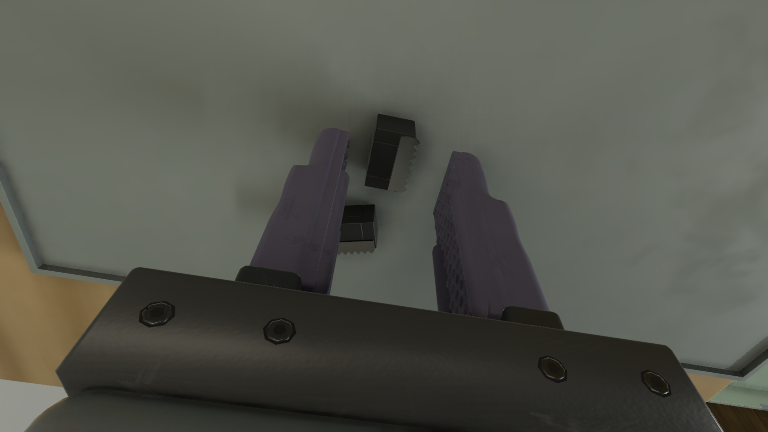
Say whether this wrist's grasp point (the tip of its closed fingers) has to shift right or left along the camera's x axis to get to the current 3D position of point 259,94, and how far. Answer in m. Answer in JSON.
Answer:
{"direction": "left", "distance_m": 0.052}

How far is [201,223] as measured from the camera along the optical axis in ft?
0.640

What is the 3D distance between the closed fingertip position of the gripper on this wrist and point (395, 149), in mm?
9

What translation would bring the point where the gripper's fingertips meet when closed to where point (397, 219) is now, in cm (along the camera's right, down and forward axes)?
(0.3, 1.8, 3.8)

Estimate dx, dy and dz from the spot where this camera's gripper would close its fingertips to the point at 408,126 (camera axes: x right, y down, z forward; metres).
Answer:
(0.006, -0.018, 0.003)

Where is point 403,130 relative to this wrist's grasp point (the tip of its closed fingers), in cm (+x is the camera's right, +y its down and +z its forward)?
(0.3, -1.6, -0.1)

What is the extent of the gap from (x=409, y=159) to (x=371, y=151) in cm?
1.5

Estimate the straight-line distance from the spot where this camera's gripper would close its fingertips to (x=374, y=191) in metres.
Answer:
0.031

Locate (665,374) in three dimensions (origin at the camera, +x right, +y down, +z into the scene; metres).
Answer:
(0.047, 0.027, 0.068)

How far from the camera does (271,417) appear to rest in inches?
2.00

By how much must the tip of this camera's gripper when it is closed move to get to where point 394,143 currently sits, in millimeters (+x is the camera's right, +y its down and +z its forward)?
(0, -11, -1)

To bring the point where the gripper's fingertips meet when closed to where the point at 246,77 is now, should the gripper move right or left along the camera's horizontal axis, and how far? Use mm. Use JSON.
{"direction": "left", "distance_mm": 56}

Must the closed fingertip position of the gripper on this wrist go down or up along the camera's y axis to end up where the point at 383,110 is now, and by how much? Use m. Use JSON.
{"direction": "up", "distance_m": 0.026}

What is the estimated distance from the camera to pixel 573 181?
0.577ft

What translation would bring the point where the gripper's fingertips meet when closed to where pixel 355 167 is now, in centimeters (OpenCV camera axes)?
(-1.6, -0.5, 2.2)

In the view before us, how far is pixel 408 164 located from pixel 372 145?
0.62 inches

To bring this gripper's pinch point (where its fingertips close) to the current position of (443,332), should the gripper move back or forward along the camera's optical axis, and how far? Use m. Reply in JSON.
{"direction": "back", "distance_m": 0.087}

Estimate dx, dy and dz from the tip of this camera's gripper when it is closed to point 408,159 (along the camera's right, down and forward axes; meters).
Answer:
(0.006, -0.006, 0.002)

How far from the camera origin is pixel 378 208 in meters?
0.187

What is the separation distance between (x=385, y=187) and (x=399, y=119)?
2.7cm
